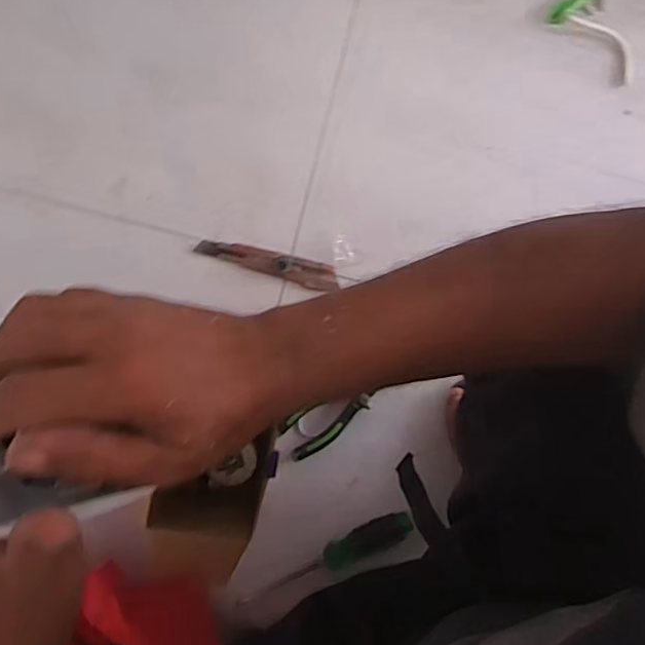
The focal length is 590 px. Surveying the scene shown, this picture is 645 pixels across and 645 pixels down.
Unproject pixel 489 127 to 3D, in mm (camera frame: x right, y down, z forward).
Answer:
(212, -248, 746)

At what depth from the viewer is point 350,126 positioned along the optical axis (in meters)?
0.734

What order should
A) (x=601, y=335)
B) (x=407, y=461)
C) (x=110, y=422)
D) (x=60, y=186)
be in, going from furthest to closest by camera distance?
(x=60, y=186) > (x=407, y=461) > (x=601, y=335) > (x=110, y=422)

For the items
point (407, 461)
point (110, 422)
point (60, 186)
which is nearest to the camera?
point (110, 422)

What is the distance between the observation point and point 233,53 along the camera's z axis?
719 mm

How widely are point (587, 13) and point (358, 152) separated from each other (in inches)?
13.65

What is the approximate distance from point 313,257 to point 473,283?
43.5 cm

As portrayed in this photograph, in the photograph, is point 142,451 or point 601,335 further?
point 601,335

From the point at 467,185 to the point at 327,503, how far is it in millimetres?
429

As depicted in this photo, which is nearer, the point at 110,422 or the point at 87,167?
the point at 110,422

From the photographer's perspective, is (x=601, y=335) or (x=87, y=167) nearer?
(x=601, y=335)

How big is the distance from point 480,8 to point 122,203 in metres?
0.505

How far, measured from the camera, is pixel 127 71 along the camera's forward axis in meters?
0.704

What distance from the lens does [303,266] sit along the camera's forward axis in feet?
2.321

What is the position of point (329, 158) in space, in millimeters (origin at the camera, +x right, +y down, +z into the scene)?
(8, -204, 729)

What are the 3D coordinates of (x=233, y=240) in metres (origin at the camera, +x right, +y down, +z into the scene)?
(-0.107, -0.099, 0.712)

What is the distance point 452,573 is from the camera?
1.549 feet

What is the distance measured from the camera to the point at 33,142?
2.231 ft

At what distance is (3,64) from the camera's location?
68.1 cm

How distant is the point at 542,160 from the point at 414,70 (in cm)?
19.8

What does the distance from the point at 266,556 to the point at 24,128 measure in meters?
0.571

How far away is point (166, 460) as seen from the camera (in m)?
0.253

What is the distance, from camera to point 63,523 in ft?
0.769
